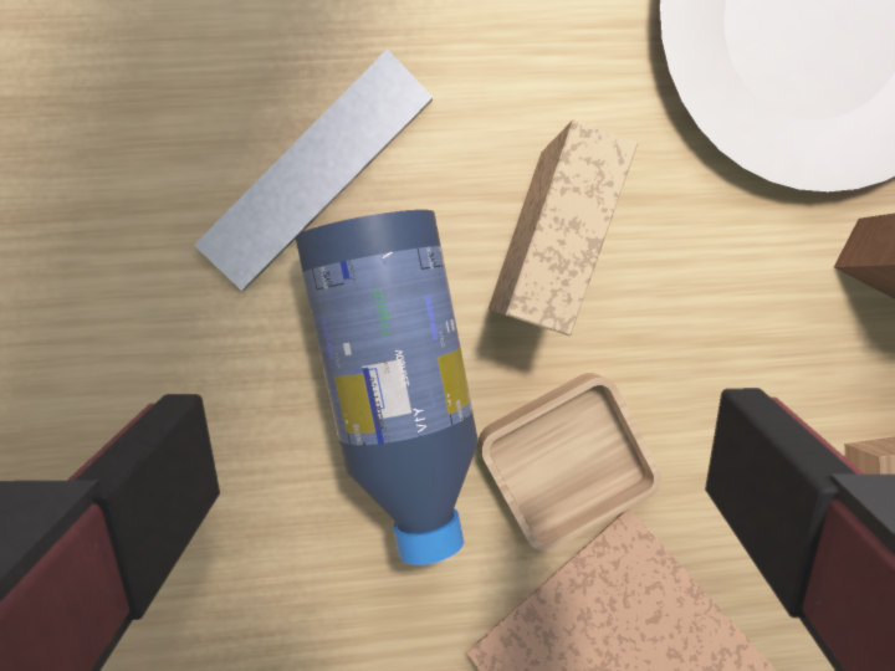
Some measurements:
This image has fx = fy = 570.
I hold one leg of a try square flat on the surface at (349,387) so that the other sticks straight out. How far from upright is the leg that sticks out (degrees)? 36 deg
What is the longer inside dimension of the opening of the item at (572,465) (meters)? 0.065 m
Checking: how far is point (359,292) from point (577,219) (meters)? 0.089 m
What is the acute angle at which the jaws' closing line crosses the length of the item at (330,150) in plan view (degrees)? 44 deg
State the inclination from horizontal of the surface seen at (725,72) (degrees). 26 deg
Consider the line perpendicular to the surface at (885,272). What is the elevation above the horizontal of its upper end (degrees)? 0 deg
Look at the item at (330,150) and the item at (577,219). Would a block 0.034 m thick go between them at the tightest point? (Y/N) Y
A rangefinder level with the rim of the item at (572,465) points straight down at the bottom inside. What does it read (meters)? 0.012 m
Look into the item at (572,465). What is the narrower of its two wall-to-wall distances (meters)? 0.058 m
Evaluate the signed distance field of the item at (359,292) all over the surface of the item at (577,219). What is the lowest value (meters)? 0.018 m
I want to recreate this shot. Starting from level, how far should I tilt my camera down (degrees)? 84 deg
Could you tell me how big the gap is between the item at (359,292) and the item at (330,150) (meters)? 0.011 m
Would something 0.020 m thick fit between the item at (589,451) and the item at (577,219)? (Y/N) Y
